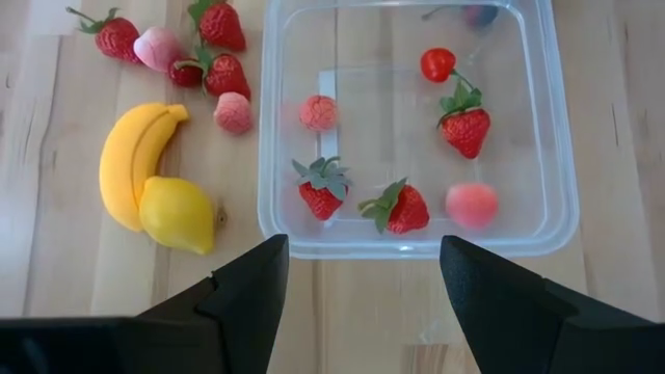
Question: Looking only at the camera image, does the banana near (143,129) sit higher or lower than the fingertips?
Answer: In the camera image, the banana near (143,129) appears higher than the fingertips.

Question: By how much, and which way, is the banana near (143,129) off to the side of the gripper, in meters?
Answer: Just about 0.145m left.

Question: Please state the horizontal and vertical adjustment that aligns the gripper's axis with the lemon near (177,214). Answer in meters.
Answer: Move 0.113m left and 0.033m down.

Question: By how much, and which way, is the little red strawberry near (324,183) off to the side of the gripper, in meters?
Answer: Just about 0.018m left.

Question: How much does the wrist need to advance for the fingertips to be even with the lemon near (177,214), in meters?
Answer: 0.101m from the fingertips.

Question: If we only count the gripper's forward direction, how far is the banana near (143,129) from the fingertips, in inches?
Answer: Around 5.5in to go.

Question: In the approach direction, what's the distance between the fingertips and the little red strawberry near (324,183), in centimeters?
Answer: It's 11.3cm.

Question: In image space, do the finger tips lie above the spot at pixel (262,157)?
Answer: No.

